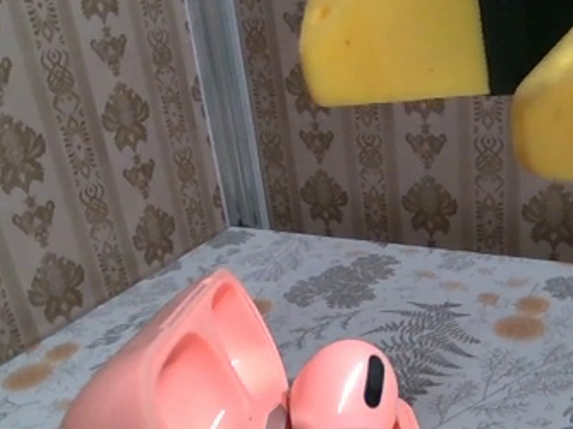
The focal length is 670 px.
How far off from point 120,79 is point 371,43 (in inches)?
24.29

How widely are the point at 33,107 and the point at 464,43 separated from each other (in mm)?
558

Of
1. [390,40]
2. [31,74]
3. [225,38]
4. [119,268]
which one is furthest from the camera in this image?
[225,38]

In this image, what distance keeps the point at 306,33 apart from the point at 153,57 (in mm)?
651

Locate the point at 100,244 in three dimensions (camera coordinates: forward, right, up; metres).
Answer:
(0.728, -0.197, -0.033)

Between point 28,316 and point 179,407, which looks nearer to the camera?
point 179,407

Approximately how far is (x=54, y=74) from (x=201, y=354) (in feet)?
2.143

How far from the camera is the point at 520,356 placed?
48.8cm

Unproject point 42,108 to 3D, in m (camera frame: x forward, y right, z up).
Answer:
(0.664, -0.231, 0.098)

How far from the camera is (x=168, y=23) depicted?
0.794m

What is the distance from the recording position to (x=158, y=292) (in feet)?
2.266

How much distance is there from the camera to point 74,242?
2.300 feet

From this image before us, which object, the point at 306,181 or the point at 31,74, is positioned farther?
the point at 306,181

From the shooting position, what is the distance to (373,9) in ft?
0.534

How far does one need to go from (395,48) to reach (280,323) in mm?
442

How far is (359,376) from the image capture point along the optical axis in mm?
87

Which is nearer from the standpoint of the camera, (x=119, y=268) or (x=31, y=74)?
(x=31, y=74)

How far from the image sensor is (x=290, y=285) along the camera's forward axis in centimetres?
66.4

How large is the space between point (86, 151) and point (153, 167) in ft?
0.310

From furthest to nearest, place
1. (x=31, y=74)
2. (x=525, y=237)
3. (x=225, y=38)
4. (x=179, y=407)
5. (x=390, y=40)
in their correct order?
(x=225, y=38)
(x=525, y=237)
(x=31, y=74)
(x=390, y=40)
(x=179, y=407)

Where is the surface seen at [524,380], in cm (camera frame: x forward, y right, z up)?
(45.9, 17.0, -11.8)

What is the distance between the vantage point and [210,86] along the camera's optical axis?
844 millimetres

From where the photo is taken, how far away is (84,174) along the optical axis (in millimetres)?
708
